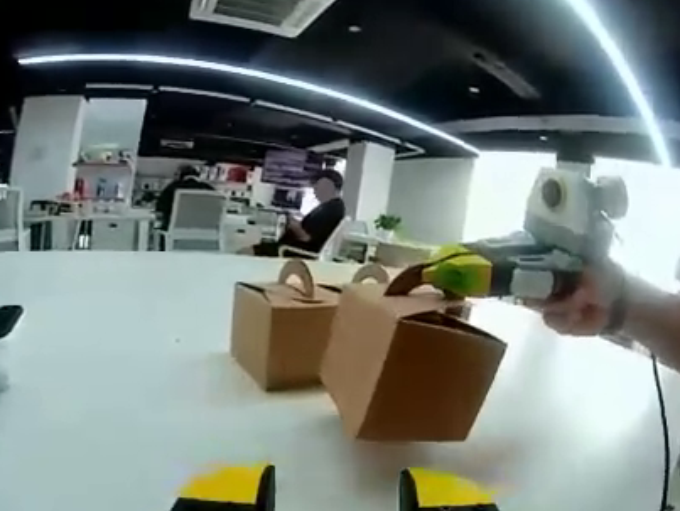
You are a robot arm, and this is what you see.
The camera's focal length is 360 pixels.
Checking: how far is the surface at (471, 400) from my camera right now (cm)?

21.8

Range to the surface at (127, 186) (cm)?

324.1

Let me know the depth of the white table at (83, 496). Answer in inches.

5.0

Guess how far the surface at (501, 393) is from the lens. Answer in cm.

37.1

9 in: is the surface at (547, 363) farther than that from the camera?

yes

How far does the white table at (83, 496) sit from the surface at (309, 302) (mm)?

251

